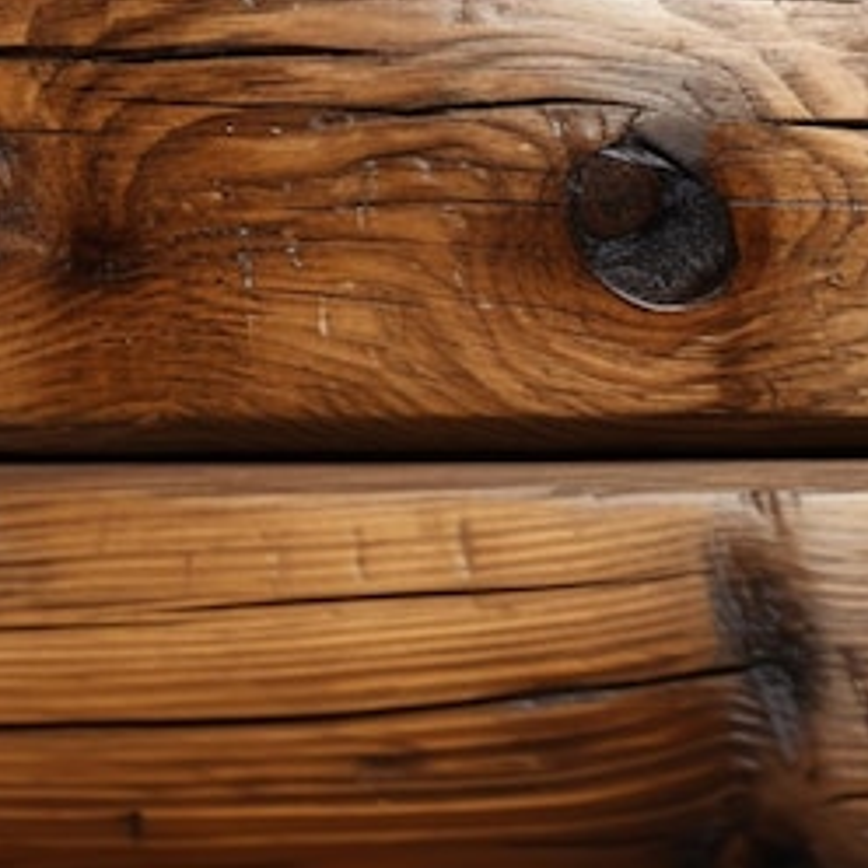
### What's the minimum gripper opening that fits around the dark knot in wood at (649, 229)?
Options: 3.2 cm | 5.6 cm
3.2 cm

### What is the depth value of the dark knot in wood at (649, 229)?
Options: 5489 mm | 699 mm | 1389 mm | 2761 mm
699 mm

